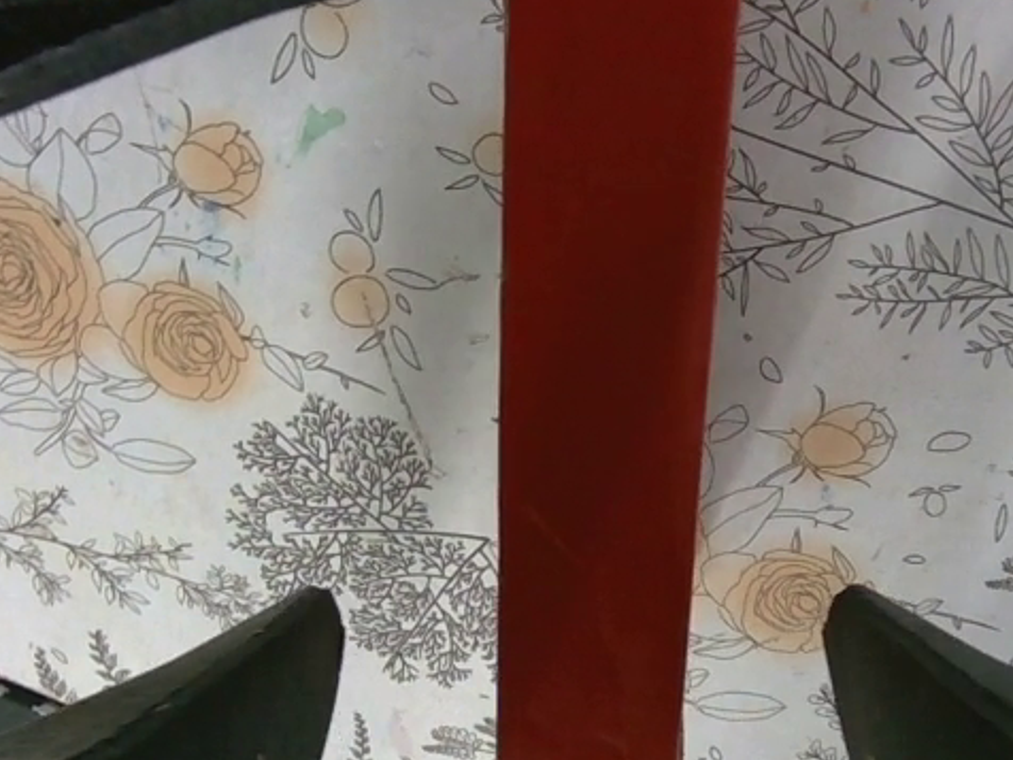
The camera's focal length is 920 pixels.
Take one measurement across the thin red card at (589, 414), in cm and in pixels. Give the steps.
True size ~ 2.3 cm
Opposite edges: (501, 413), (703, 417)
Apparent size = sqrt((703 - 501)**2 + (417 - 413)**2) = 202 px
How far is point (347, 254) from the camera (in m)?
0.19
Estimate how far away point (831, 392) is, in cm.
18.8
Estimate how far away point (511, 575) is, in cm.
10.9
